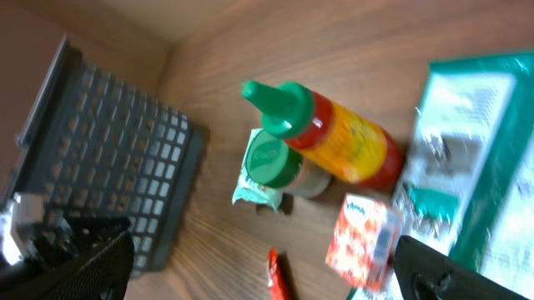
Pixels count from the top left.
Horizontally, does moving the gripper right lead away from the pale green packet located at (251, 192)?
yep

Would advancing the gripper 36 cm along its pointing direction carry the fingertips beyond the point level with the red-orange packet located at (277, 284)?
yep

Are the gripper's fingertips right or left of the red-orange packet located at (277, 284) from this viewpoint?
left

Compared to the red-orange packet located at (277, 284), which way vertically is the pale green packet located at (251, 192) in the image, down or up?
up

